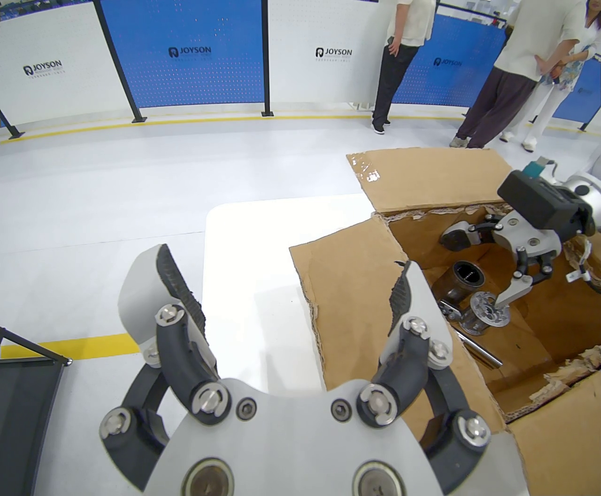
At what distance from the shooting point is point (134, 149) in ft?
6.659

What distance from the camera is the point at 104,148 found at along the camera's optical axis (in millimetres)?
2027

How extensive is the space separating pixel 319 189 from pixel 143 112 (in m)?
2.317

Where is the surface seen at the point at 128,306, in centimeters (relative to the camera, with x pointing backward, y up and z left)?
(-8.0, -2.0, 6.0)

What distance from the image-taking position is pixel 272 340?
333 mm

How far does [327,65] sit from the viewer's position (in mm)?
2446

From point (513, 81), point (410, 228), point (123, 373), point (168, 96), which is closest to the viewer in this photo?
point (410, 228)

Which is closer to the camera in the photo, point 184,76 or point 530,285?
point 530,285

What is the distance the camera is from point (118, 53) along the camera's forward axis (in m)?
2.010

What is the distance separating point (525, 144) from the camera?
255.9 centimetres

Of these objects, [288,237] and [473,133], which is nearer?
[288,237]

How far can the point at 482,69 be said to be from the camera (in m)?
2.604

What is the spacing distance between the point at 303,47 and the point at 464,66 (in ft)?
6.732

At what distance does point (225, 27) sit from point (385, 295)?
117.77 inches

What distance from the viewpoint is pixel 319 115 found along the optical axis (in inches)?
108.98

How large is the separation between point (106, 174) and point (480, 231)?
237.1 cm

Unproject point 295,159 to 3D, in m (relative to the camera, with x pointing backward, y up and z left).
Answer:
(-2.043, 0.835, -0.035)

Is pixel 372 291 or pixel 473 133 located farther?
pixel 473 133

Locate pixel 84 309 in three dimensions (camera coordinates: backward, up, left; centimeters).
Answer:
(-105.3, -28.6, 102.5)

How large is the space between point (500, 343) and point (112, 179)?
235.7 centimetres

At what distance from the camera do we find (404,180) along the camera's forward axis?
324 millimetres

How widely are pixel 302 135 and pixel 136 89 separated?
6.119 ft

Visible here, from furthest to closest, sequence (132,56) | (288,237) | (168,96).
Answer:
1. (168,96)
2. (132,56)
3. (288,237)
